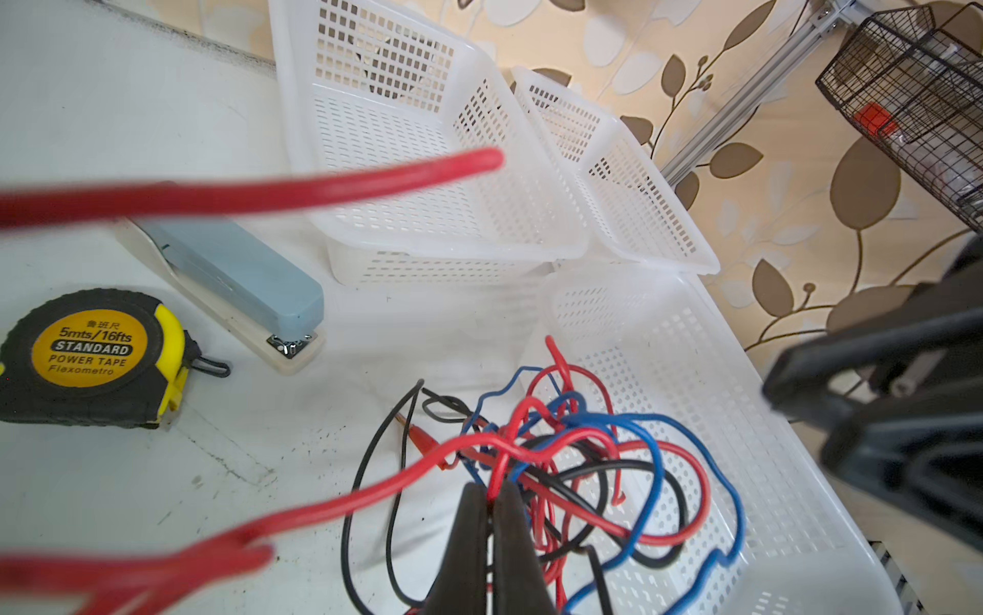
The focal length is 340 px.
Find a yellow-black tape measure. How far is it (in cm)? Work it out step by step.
Pixel: (100, 355)
Opposite edges: (112, 424), (117, 289)
Size in the image = sqrt((117 - 112)**2 + (424 - 289)**2) = 135 px
Physical size ~ 7.1 cm
Depth = focal length * physical size / size in the image = 340 * 7.1 / 135 = 17.9 cm
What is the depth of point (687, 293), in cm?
40.9
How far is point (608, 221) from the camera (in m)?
0.622
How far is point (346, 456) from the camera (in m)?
0.243
